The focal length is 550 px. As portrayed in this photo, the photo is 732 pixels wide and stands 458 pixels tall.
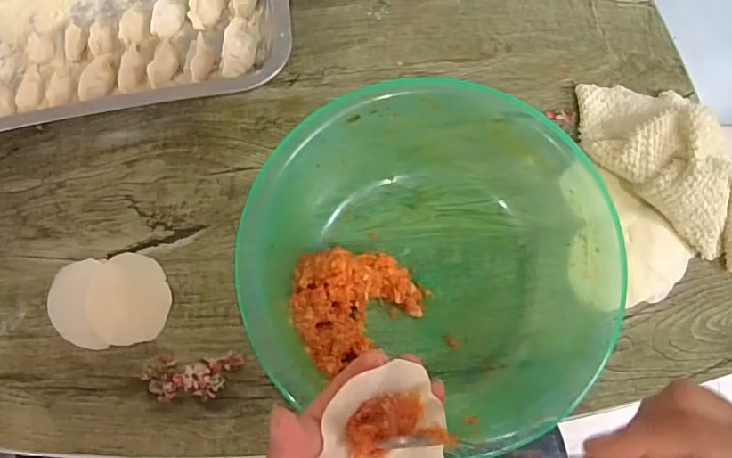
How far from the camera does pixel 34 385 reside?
0.347 metres

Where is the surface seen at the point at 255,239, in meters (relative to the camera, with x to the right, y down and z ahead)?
(-0.063, 0.006, 0.311)

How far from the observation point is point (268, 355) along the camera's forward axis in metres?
0.292

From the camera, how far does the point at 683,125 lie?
386mm

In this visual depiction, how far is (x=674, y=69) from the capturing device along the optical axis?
1.511 feet

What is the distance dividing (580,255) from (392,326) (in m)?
0.136

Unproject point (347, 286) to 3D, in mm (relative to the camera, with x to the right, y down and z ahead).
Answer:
(-12, 37, 357)

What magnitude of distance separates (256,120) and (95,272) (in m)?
0.174

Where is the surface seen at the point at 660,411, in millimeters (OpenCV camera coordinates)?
(119, 72, 187)

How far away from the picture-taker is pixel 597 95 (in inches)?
16.99

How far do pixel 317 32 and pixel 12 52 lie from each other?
12.27 inches

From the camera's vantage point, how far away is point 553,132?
0.345 metres

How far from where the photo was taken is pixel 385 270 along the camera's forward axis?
1.211 feet

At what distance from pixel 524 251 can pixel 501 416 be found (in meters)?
0.131

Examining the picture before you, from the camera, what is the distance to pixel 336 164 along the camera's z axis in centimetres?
37.8

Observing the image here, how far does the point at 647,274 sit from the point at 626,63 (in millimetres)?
204

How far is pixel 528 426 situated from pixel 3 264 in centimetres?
40.7

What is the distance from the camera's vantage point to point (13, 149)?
1.353ft
